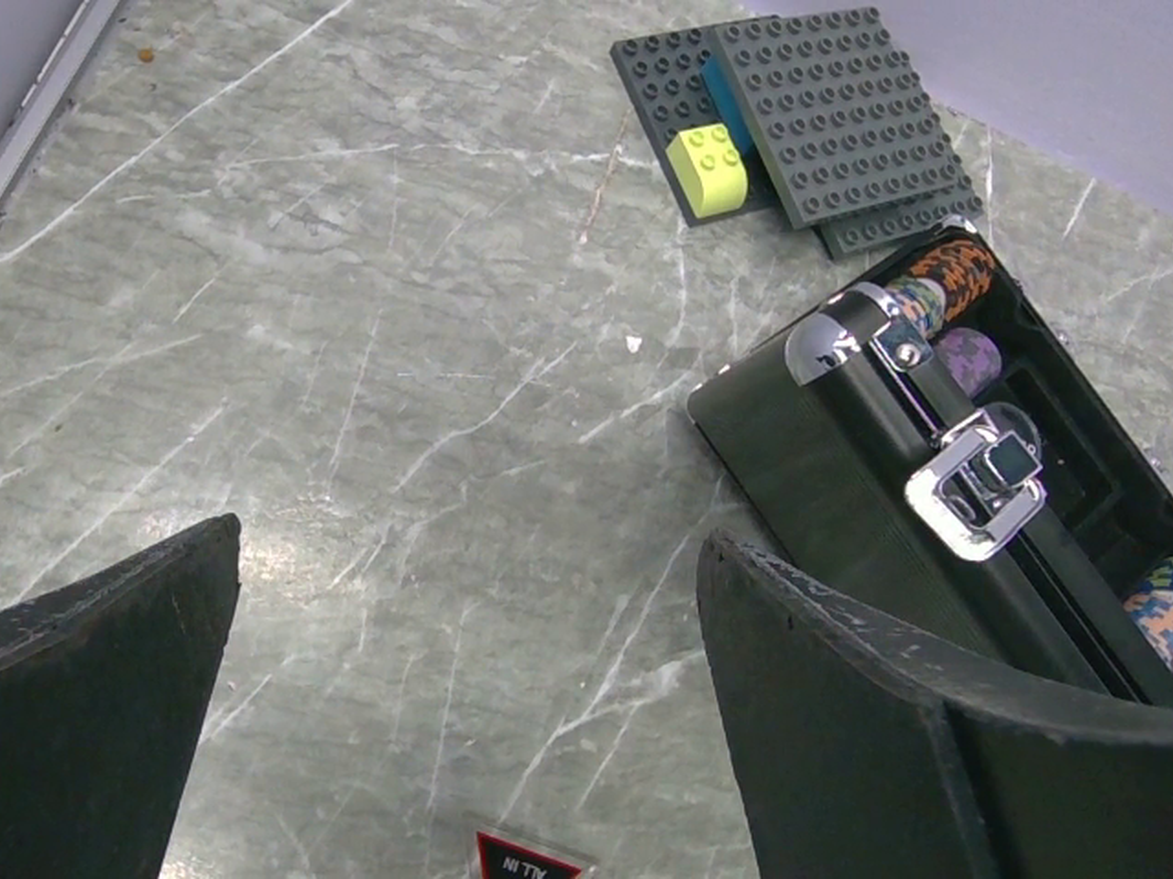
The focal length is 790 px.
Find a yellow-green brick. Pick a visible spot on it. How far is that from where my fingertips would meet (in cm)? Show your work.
Where the fingertips would meet: pixel (465, 537), depth ≈ 14.9 cm
Yellow-green brick: pixel (702, 154), depth ≈ 45.8 cm
Forward = object depth - fingertip depth = 45.8 - 14.9 = 30.9 cm
Right of the fingertips ≈ 12.5 cm
Down from the fingertips ≈ -18.6 cm
Distance = √(forward² + right² + down²) = √(30.9² + 12.5² + (-18.6)²) = 38.2 cm
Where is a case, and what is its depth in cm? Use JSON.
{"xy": [988, 535], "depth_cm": 19.1}
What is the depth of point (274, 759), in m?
0.359
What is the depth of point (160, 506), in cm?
37.3
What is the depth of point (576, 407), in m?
0.435
